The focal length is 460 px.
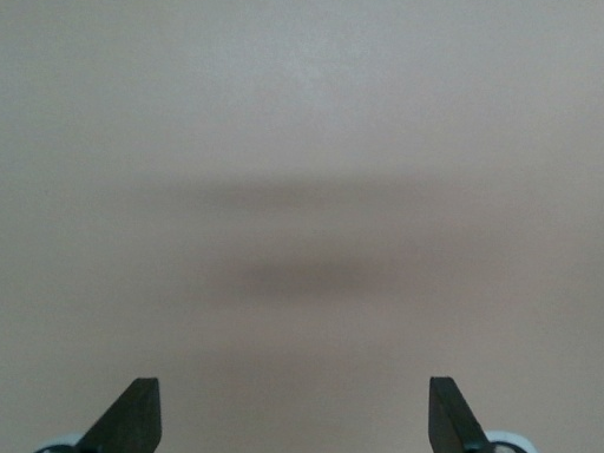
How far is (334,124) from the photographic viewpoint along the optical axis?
1.407ft

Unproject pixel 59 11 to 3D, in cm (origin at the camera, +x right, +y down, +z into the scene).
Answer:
(-21.6, -19.2, 41.0)

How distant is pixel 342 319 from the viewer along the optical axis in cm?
48.1

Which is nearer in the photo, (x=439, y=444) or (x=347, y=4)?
(x=439, y=444)

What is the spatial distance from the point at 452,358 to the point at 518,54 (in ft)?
1.03

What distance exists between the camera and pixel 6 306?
482 mm

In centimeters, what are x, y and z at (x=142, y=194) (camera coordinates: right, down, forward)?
(-15.4, -3.2, 44.9)

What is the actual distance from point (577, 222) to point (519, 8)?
0.22 m

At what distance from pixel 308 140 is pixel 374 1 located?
0.14m

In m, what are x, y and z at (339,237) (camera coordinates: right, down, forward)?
(0.038, 0.011, 0.459)

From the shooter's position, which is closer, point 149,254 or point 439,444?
point 439,444

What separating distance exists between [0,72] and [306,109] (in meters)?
0.28

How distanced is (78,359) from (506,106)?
503 millimetres

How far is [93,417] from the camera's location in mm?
511

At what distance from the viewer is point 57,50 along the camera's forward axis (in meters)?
0.42

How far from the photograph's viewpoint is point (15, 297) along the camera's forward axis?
0.48 m

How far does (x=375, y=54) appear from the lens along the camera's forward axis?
41.2cm

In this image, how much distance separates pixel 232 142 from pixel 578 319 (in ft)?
1.34

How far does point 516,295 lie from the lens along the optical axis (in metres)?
0.47

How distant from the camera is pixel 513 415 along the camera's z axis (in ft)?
1.64

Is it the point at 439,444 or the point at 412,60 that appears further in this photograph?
the point at 412,60
